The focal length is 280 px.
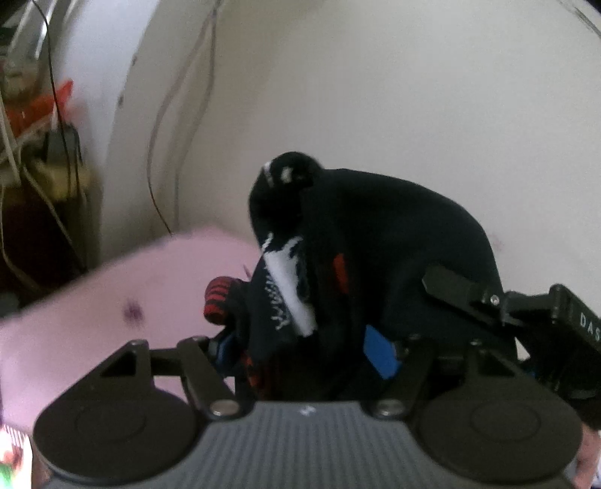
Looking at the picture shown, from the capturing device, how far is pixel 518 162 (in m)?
0.32

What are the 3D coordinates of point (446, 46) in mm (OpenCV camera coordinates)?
(205, -314, 291)

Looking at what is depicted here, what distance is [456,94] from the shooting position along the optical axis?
0.32 meters

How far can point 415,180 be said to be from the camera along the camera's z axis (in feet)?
1.24

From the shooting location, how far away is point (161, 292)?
0.28 meters

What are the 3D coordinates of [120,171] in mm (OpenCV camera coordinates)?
(-309, -141, 365)

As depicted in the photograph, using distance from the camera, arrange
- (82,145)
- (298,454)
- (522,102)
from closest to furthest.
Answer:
(298,454) < (522,102) < (82,145)

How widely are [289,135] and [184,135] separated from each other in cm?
19.7

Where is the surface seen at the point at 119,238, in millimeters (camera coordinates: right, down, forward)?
(-353, -36, 436)

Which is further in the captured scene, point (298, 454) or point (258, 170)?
point (258, 170)

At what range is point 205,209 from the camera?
0.47 metres

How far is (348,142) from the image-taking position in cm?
38.1

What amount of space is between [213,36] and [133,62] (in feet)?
0.52

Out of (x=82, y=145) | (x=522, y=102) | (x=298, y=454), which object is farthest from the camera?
(x=82, y=145)

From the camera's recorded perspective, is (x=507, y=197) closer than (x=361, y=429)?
No

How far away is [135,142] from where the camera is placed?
0.36 m

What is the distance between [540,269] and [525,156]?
19.0 cm

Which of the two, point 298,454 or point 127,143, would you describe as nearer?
point 298,454

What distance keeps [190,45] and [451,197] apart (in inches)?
19.06

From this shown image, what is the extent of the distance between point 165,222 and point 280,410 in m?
0.52

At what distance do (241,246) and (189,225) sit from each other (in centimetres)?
14.3

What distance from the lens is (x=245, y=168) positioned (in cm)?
43.1

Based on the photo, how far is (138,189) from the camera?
42.3cm
